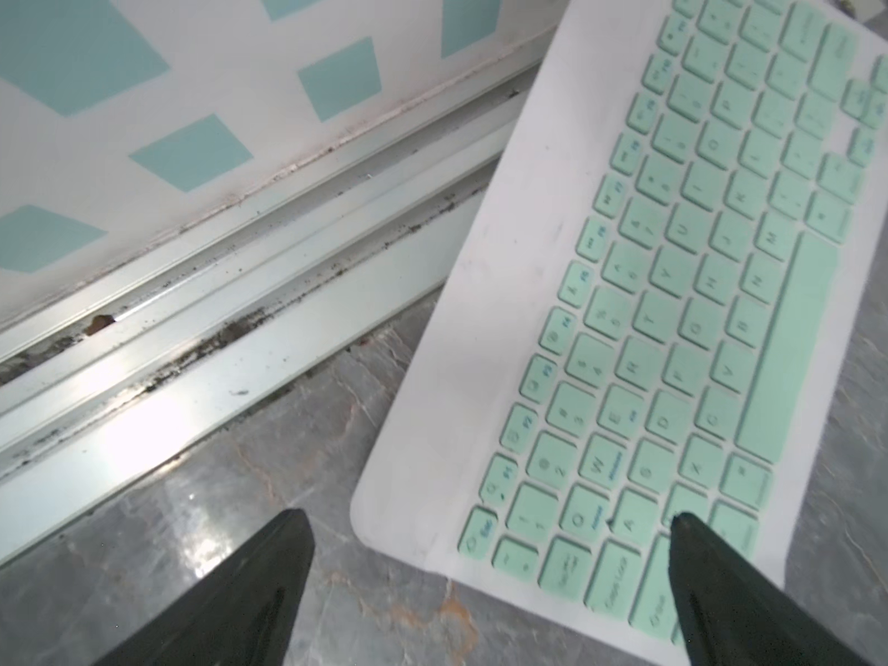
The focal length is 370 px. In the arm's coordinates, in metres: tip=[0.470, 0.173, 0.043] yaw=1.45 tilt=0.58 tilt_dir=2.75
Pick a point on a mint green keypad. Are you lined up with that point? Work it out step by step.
Mint green keypad: at (669, 323)
Going straight down, the gripper lands at: (472, 497)
Gap right in the picture ≈ 0.071 m
Gap up in the picture ≈ 0.053 m
Picture right, in the arm's axes = (cos(yaw), sin(yaw)) = (cos(1.45), sin(1.45)) = (0.121, 0.993)
Picture up, in the arm's axes = (-sin(yaw), cos(yaw)) = (-0.993, 0.121)
Move = gap right · picture right + gap up · picture up = 0.071 · (0.121, 0.993) + 0.053 · (-0.993, 0.121) = (-0.044, 0.077) m
Target = tip + move = (0.470, 0.173) + (-0.044, 0.077) = (0.426, 0.250) m
Distance to move = √((-0.044)² + 0.077²) = 0.089 m
Lined up (within 0.02 m)? 0.089 ≥ 0.02, so no
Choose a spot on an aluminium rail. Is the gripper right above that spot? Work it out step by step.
Aluminium rail: at (180, 323)
Going straight down, the gripper lands at: (472, 497)
Gap right in the picture ≈ -0.103 m
Gap up in the picture ≈ 0.054 m
Picture right, in the arm's axes = (cos(yaw), sin(yaw)) = (cos(1.45), sin(1.45)) = (0.121, 0.993)
Picture up, in the arm's axes = (-sin(yaw), cos(yaw)) = (-0.993, 0.121)
Move = gap right · picture right + gap up · picture up = -0.103 · (0.121, 0.993) + 0.054 · (-0.993, 0.121) = (-0.066, -0.096) m
Target = tip + move = (0.470, 0.173) + (-0.066, -0.096) = (0.404, 0.077) m
Distance to move = √((-0.066)² + (-0.096)²) = 0.116 m
Lined up (within 0.02 m)? 0.116 ≥ 0.02, so no
